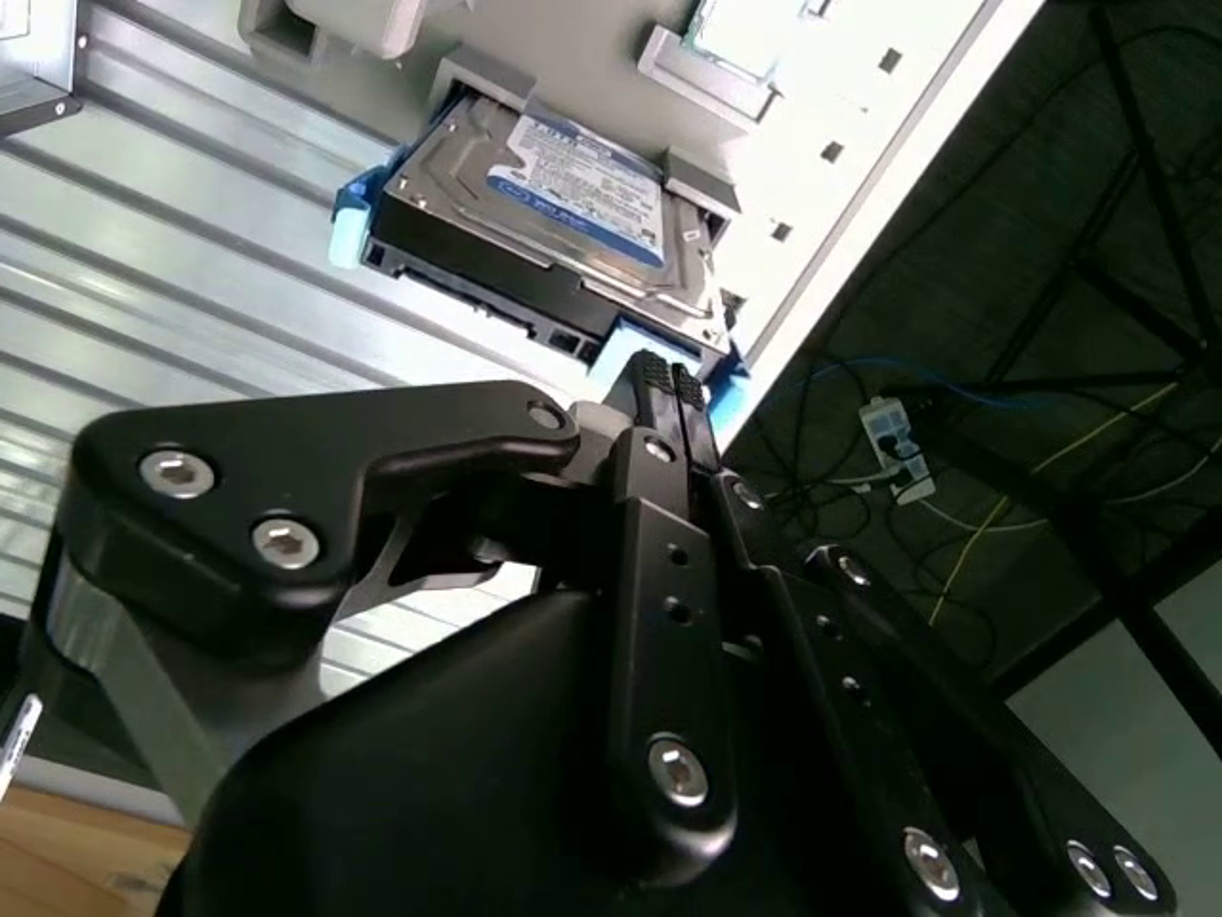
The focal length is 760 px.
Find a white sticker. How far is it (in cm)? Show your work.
Position in the image: (583, 182)
Endpoints: (509, 144), (661, 220)
Size in the image = sqrt((661 - 509)^2 + (220 - 144)^2) = 170 px
Actual size ≈ 5.7 cm
Distance = focal length * actual size / size in the image = 760 * 5.7 / 170 = 25.5 cm
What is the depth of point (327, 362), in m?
0.394
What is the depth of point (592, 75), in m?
0.305
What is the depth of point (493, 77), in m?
0.281
